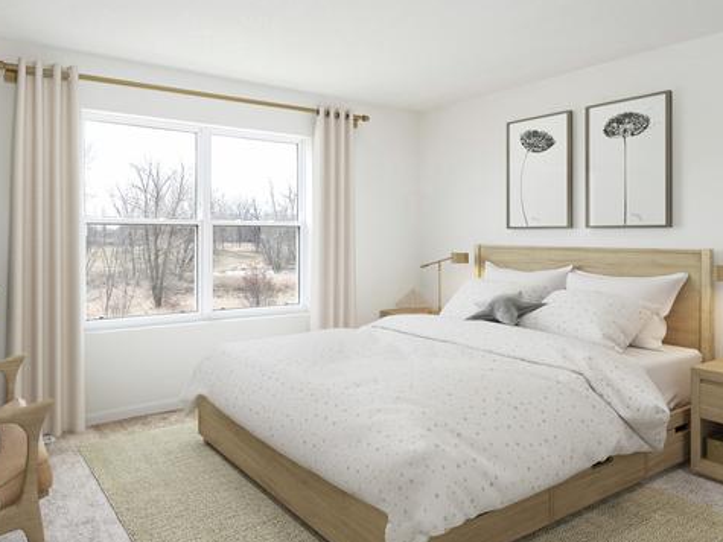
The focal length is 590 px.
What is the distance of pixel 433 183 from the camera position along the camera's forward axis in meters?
5.59

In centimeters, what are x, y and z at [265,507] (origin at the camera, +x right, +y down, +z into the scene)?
(-46, 112, 275)

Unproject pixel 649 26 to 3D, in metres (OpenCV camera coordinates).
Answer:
(1.63, -1.39, 3.53)

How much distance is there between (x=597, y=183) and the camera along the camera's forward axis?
4249 millimetres

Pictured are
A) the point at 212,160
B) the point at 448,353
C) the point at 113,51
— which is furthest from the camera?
the point at 212,160

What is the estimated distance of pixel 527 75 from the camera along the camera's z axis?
448 cm

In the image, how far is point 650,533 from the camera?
101 inches

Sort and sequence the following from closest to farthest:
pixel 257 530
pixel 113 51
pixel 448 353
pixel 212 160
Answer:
pixel 257 530 < pixel 448 353 < pixel 113 51 < pixel 212 160

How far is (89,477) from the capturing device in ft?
10.1

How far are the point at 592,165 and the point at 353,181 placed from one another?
1.95 metres

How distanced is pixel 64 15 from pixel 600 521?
3.74 metres

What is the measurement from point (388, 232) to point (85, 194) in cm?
262

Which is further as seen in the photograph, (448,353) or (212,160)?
(212,160)

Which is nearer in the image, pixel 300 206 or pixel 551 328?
pixel 551 328

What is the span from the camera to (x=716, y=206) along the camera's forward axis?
3.68 meters

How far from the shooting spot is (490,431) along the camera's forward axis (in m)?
2.24

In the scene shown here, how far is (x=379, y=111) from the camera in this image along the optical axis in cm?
545

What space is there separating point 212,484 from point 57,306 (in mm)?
1612

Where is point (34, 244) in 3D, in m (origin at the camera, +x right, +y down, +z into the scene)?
(-2.07, -0.17, 3.64)

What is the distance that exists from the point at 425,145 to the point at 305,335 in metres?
2.82

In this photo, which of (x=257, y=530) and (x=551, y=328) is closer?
(x=257, y=530)

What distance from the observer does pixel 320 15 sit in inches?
130

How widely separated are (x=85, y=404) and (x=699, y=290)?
401 centimetres
